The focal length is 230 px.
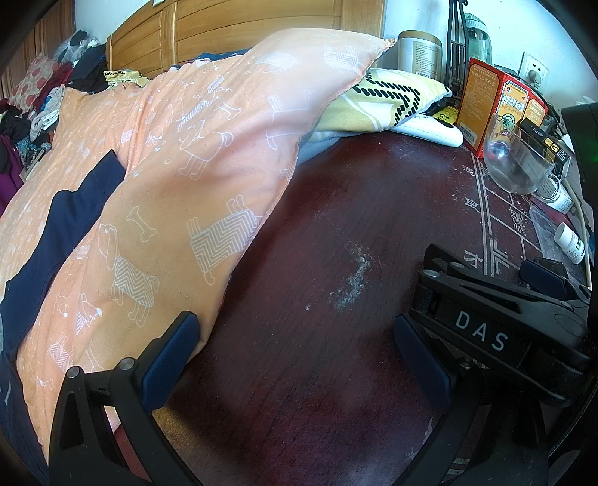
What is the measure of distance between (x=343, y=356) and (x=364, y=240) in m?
0.063

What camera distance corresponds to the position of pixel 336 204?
13.8 cm

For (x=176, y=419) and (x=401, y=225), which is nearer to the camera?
(x=176, y=419)

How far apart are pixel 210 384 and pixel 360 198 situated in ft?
0.434

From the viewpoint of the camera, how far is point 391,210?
5.28 inches

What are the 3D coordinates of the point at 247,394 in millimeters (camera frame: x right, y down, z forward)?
(-20, 59, 80)

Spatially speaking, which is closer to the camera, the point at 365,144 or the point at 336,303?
the point at 336,303

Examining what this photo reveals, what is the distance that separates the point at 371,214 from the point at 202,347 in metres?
0.117

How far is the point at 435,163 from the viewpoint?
6.49 inches

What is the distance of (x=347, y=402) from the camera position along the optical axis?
7.6 centimetres

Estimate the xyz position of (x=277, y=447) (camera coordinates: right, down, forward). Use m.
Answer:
(-0.008, 0.078, 0.066)

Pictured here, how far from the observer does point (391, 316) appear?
0.097m

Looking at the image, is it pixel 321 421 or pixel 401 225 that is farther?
pixel 401 225

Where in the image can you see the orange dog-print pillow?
[209,157]

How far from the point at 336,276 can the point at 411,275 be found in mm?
40

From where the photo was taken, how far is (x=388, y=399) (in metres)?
0.075

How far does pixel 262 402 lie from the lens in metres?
0.078

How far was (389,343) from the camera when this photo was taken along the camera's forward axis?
0.090 metres
